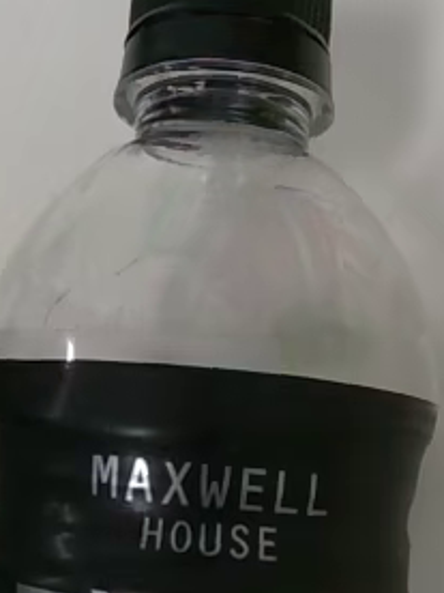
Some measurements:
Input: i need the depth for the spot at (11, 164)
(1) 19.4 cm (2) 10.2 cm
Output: 1
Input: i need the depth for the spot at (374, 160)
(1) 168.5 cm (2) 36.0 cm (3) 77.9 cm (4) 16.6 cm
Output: 4
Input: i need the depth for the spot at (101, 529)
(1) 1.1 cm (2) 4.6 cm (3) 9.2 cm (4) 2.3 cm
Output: 3
